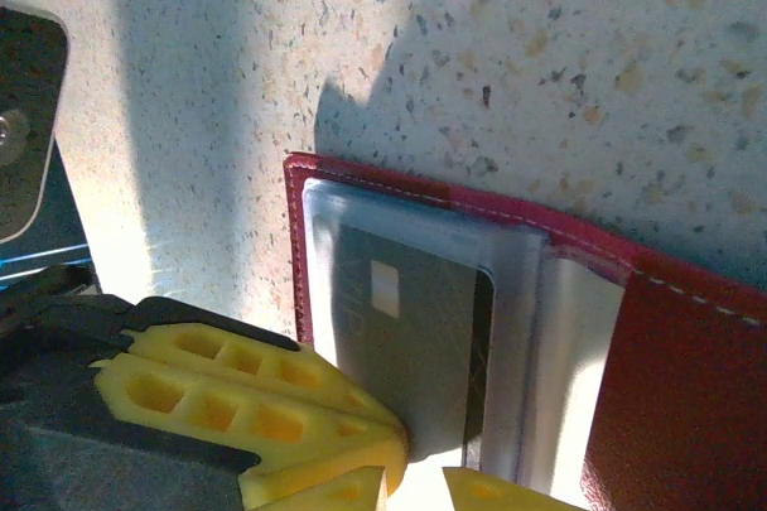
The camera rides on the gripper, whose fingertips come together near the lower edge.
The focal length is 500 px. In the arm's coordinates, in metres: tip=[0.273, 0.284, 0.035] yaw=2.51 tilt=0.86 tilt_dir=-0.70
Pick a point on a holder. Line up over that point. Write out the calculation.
Holder: at (707, 417)
Spot straight below the gripper: (462, 459)
Error right in the picture ≈ 0.039 m
Error up in the picture ≈ 0.028 m
Picture right, in the arm's axes = (cos(yaw), sin(yaw)) = (cos(2.51), sin(2.51)) = (-0.807, 0.590)
Picture up, in the arm's axes = (-sin(yaw), cos(yaw)) = (-0.590, -0.807)
Move = error right · picture right + error up · picture up = 0.039 · (-0.807, 0.590) + 0.028 · (-0.590, -0.807) = (-0.048, 0.000) m
Target = tip + move = (0.273, 0.284) + (-0.048, 0.000) = (0.225, 0.284) m
Distance to move = √((-0.048)² + 0.000²) = 0.048 m
Lined up already (within 0.02 m)? 0.048 ≥ 0.02, so no
